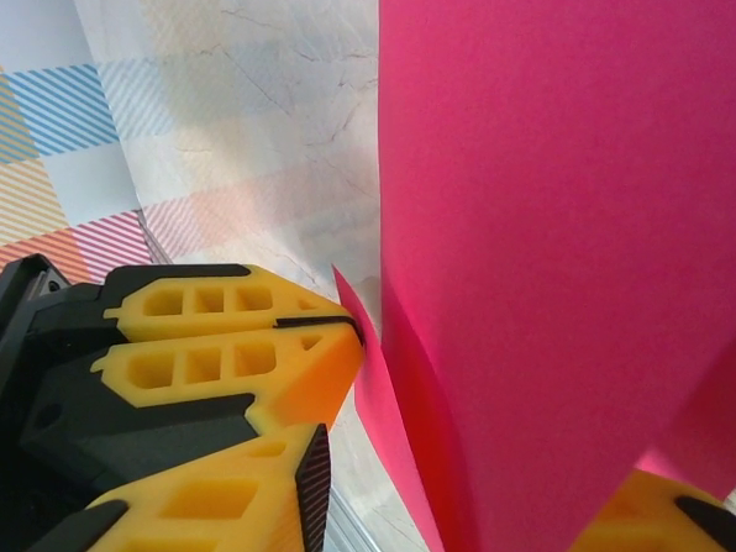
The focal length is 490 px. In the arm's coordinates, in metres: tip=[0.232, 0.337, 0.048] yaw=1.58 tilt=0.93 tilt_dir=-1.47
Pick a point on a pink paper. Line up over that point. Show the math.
Pink paper: pixel (585, 121)
Where the gripper would land: (492, 387)
Error right in the picture ≈ 0.007 m
Error up in the picture ≈ 0.058 m
Picture right, in the arm's axes = (cos(yaw), sin(yaw)) = (cos(1.58), sin(1.58)) = (-0.009, 1.000)
Picture up, in the arm's axes = (-sin(yaw), cos(yaw)) = (-1.000, -0.009)
Move = error right * picture right + error up * picture up = 0.007 * (-0.009, 1.000) + 0.058 * (-1.000, -0.009) = (-0.058, 0.006) m
New position = tip + move = (0.232, 0.337) + (-0.058, 0.006) = (0.174, 0.343) m
Distance to move = sqrt((-0.058)^2 + 0.006^2) = 0.058 m
Already lined up (within 0.02 m)? 0.058 >= 0.02, so no
